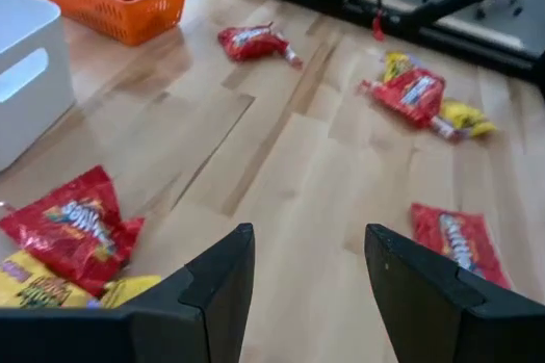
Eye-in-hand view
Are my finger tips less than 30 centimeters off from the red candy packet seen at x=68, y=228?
yes

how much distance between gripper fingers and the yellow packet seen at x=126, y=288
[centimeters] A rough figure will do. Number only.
14

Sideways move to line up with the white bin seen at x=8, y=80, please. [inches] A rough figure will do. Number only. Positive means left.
8

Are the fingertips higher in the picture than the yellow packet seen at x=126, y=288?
yes

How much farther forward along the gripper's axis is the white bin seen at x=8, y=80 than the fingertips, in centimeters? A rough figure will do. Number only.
15

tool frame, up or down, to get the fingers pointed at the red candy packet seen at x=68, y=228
down

